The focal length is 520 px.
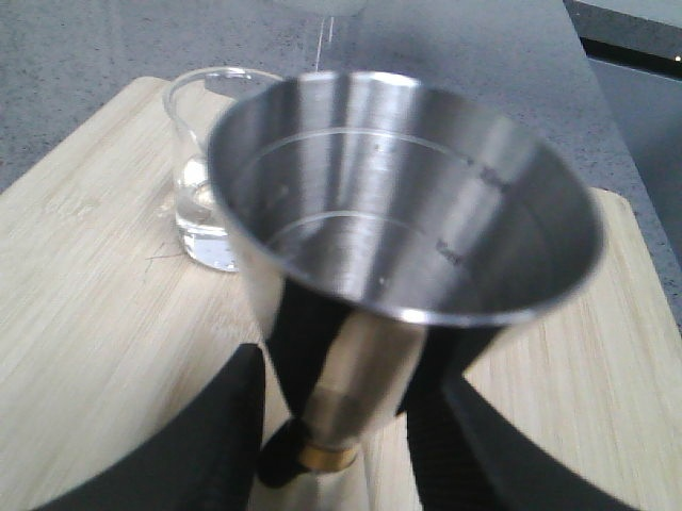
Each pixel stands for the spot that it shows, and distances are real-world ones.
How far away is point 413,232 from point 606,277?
171 mm

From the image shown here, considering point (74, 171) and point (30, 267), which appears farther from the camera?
point (74, 171)

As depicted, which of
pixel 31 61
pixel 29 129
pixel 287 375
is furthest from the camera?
pixel 31 61

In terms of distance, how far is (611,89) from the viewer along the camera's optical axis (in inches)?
28.57

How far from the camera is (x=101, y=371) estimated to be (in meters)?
0.16

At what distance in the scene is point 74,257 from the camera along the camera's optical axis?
0.19 meters

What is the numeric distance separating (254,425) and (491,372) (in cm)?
11.7

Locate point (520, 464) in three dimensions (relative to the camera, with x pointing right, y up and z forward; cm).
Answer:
(2.4, -3.1, 7.1)

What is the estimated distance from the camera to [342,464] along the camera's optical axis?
112 mm

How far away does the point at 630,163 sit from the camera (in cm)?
37.3

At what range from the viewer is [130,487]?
2.56 inches

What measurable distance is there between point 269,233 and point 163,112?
19.9 cm

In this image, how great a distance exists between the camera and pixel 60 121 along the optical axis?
277 millimetres

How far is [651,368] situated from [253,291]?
194mm

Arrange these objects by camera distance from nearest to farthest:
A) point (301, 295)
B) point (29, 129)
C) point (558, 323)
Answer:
point (301, 295), point (558, 323), point (29, 129)

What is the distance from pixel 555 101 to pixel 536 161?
372 mm

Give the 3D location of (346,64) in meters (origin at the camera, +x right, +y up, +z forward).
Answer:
(0.004, 0.128, 0.397)

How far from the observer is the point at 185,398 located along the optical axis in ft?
0.52

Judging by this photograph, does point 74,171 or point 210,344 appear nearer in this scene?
point 210,344

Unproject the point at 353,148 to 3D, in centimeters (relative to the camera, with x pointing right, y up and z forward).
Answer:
(0.2, 1.7, 10.6)

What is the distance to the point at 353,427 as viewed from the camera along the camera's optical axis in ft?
0.31

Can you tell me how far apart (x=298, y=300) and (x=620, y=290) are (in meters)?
0.22

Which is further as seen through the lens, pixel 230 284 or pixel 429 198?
pixel 230 284
